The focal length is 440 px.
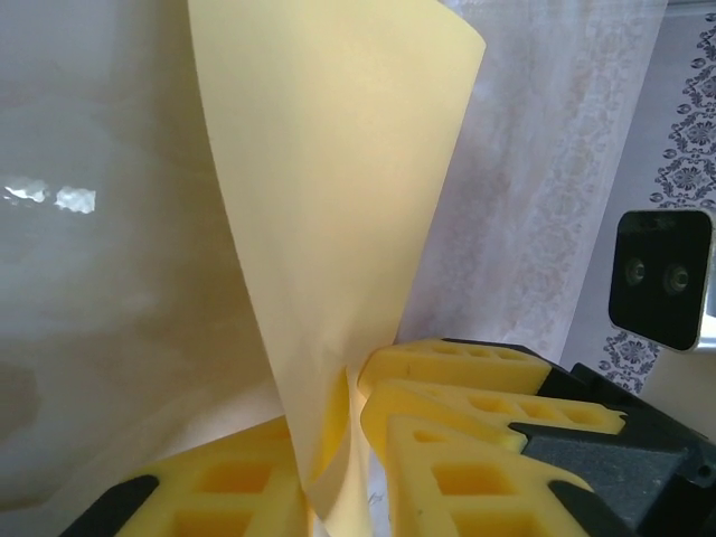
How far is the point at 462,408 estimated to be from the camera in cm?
9.0

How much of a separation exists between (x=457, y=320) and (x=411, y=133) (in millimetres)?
106

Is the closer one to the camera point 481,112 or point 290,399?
point 290,399

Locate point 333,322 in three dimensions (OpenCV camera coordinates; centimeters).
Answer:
(-0.4, 1.3, 11.5)

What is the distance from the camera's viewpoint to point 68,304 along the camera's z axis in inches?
2.64

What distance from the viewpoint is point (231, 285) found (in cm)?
9.2

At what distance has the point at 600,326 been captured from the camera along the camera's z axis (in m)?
0.606

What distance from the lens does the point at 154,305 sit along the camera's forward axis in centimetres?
7.9

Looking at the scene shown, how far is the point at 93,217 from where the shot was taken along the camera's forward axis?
0.067m

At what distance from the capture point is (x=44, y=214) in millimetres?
61

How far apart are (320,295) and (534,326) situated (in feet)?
0.963

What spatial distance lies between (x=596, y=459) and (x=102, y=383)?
0.091 meters

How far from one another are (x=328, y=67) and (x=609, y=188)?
0.503 metres

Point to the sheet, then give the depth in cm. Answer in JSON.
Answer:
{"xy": [336, 201], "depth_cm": 10.4}

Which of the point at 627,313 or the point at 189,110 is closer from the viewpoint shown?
the point at 189,110

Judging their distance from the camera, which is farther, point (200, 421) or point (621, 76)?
point (621, 76)

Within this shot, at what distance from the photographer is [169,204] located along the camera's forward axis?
76mm

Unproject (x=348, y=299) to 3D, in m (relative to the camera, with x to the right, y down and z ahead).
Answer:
(-0.001, 0.007, 0.120)
